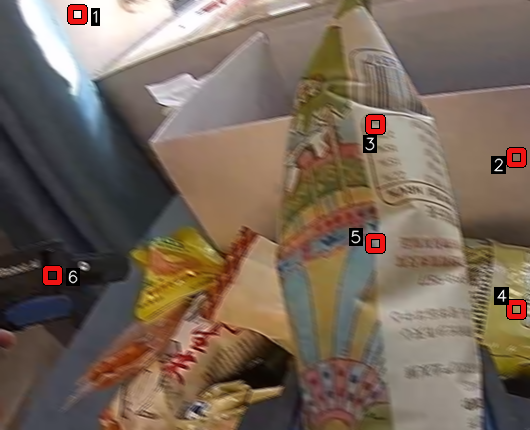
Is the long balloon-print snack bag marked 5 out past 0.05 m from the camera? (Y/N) Y
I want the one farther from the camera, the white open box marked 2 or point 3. the white open box marked 2
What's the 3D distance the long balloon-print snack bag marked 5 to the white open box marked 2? approx. 0.201 m
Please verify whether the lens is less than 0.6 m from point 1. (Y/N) N
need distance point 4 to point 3 approx. 0.137 m
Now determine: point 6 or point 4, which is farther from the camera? point 6
